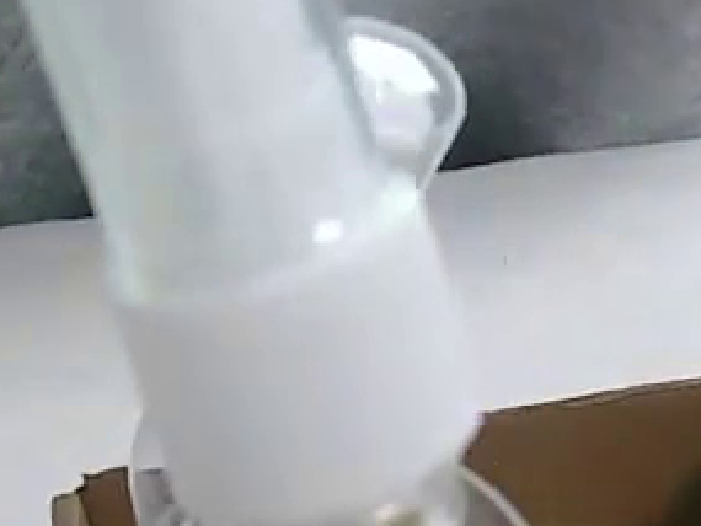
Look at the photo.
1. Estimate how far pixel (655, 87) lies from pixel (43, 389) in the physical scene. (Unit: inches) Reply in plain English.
The actual distance between pixel (43, 389) and pixel (655, 87) is close to 10.1 in.
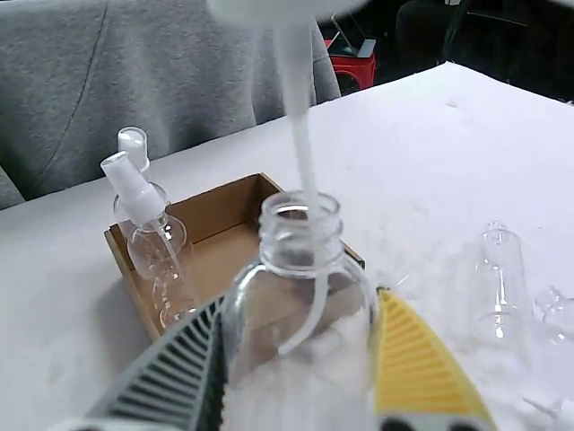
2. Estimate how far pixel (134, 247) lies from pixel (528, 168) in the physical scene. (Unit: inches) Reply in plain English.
The actual distance between pixel (528, 168) and pixel (134, 247) is close to 17.2 in.
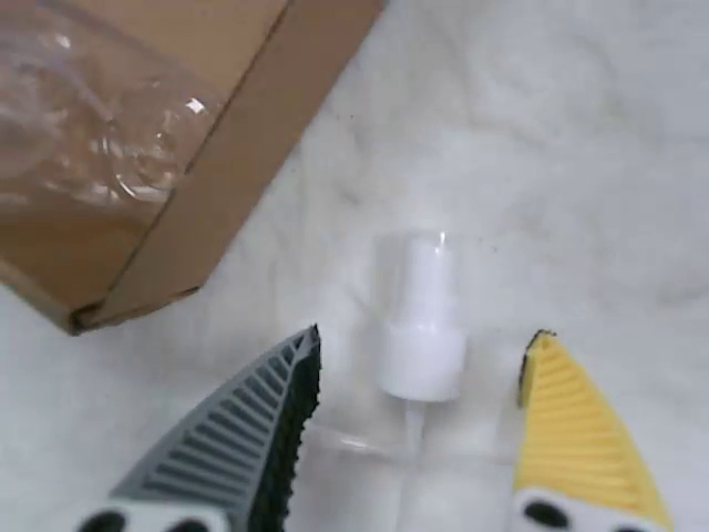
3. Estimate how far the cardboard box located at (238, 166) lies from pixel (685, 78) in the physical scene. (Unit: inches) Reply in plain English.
The actual distance between pixel (685, 78) and the cardboard box located at (238, 166) is close to 4.5 in.
